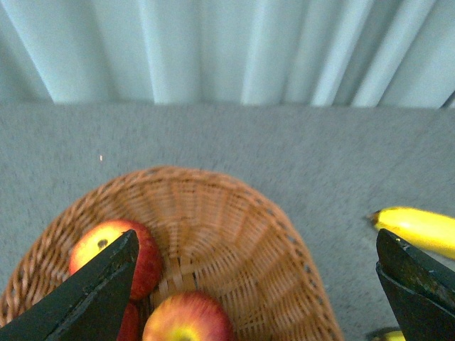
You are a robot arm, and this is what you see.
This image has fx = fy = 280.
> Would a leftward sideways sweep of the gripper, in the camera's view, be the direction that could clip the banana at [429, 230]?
No.
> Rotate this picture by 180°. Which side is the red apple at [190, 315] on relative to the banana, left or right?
Right.
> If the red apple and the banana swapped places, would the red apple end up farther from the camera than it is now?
Yes.
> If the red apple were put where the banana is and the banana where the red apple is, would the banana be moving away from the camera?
No.
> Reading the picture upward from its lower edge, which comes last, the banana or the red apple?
The banana.
